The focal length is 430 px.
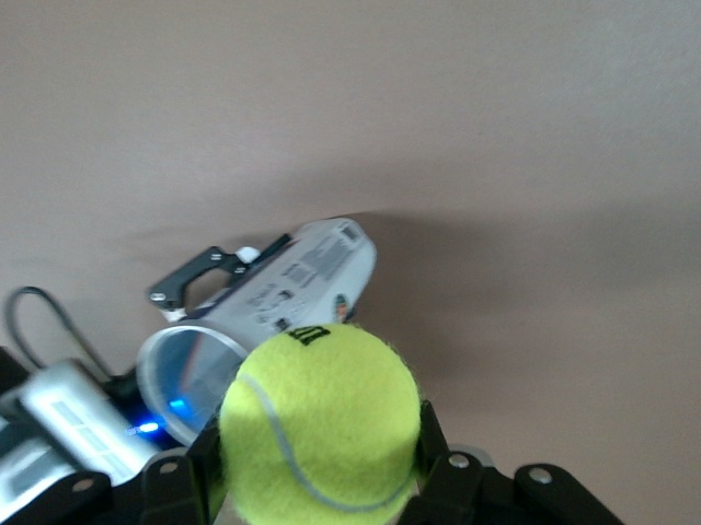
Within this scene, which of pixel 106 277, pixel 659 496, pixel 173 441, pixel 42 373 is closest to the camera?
pixel 42 373

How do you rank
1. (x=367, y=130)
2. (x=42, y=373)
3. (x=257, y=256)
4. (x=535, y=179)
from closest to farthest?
(x=42, y=373), (x=257, y=256), (x=535, y=179), (x=367, y=130)

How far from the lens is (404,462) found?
12.5 centimetres

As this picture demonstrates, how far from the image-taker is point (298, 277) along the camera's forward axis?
25.4 centimetres

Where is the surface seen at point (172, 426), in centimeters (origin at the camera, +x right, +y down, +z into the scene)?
(-9.8, 8.8, 22.8)

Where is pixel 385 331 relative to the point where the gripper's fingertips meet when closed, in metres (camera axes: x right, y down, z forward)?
(0.042, 0.005, 0.244)

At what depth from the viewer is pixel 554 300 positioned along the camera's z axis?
353mm

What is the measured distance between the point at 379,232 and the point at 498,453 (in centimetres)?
24.9

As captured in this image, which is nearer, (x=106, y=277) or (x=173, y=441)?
(x=173, y=441)

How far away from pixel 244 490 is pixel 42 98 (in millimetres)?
492

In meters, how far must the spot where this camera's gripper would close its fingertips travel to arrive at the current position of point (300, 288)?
0.097

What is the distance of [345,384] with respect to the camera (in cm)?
12.6

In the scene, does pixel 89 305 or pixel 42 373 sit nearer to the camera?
pixel 42 373

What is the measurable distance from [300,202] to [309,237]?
94 millimetres

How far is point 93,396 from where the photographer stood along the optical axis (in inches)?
8.37

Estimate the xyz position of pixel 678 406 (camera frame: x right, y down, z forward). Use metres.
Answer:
(0.273, 0.119, 0.352)

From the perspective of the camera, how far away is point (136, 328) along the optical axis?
0.503 metres

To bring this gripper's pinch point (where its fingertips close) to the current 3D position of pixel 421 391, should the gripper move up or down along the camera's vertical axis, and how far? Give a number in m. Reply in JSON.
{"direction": "down", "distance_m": 0.065}

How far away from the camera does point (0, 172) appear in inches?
19.17

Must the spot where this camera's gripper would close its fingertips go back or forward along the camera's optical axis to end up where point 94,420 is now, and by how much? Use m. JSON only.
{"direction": "forward", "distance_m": 0.046}

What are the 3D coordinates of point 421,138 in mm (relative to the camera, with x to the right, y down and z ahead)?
(55, -102, 343)

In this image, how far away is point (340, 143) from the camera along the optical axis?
0.364m

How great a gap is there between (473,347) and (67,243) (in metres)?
0.468

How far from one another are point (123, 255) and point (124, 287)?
4.0 centimetres

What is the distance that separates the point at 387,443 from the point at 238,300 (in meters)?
0.123

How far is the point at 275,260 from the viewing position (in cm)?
26.8

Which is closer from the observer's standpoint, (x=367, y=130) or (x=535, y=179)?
(x=535, y=179)
